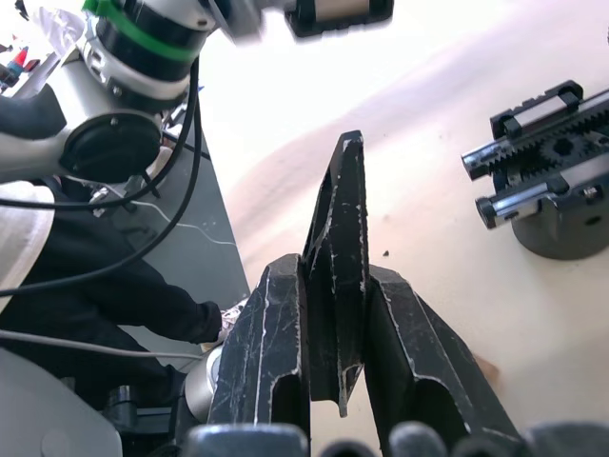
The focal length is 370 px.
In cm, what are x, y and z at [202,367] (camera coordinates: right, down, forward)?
(-11.5, 15.0, 40.6)

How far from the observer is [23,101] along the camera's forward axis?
229 mm

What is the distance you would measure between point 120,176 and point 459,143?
0.237 m

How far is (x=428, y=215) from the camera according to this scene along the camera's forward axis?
0.771 feet

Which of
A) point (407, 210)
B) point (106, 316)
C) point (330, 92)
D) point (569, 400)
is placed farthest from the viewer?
point (106, 316)

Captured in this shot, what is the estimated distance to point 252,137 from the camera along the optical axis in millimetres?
387

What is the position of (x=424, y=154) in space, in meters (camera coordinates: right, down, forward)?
(0.082, -0.052, 0.262)

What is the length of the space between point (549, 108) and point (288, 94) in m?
0.278

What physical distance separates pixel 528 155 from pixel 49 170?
0.280 meters

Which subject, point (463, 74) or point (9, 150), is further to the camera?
point (463, 74)

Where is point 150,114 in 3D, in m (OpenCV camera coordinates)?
(-0.103, -0.075, 0.241)

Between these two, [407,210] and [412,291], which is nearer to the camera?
[412,291]

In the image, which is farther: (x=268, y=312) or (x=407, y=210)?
(x=407, y=210)

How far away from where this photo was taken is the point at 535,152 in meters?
0.161

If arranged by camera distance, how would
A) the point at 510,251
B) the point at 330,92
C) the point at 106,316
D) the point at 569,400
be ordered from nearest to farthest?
the point at 569,400, the point at 510,251, the point at 330,92, the point at 106,316

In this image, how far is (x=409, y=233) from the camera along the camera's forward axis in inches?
9.25

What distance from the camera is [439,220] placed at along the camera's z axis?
9.04 inches

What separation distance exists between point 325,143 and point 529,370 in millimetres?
225

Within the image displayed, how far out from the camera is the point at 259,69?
1.485ft

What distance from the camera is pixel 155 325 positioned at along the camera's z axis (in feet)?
2.978

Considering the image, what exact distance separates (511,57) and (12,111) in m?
0.333

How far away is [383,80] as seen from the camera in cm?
32.5
